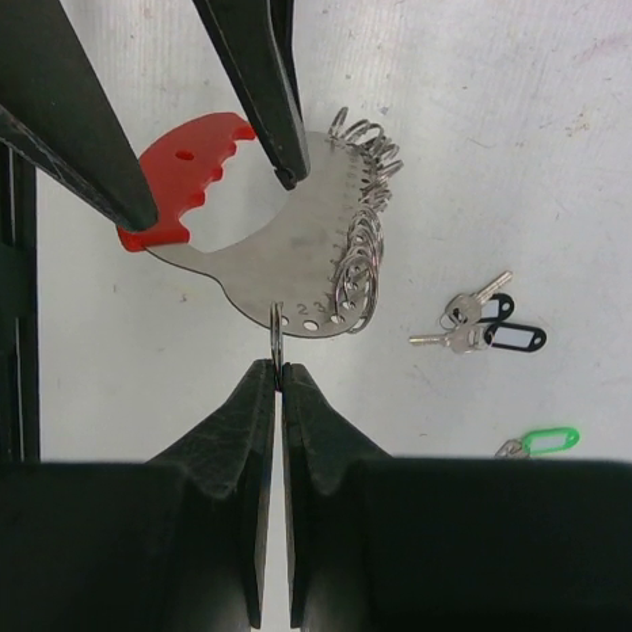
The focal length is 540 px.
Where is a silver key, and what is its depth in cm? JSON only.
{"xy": [464, 309], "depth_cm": 39.4}
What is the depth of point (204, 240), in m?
0.38
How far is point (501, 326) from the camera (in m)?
0.40
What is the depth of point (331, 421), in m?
0.10
